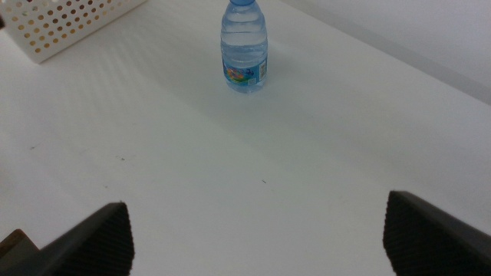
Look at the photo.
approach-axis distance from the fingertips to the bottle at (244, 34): 36.7 centimetres.
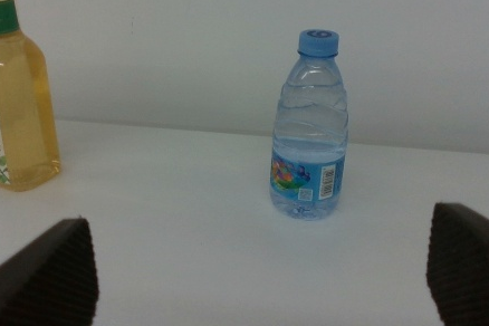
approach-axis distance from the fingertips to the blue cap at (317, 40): 32.4 centimetres.
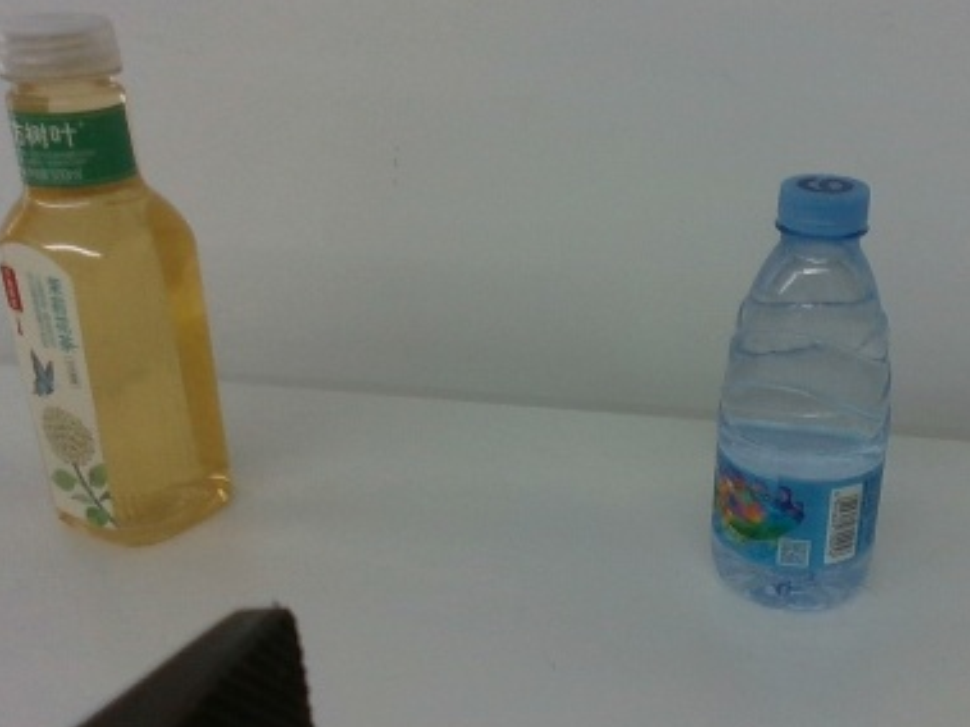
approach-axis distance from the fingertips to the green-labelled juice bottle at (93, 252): 32.6 centimetres.
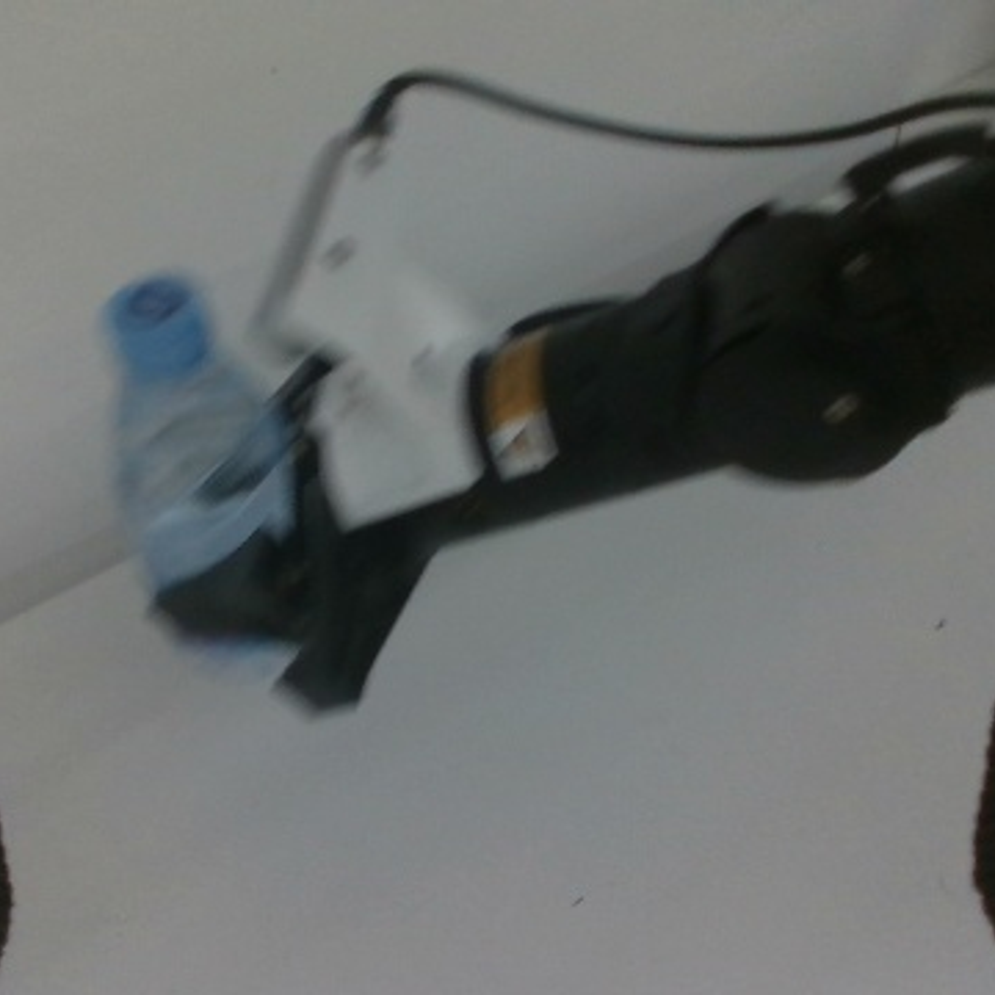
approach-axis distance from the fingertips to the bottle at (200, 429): 31.7 centimetres.
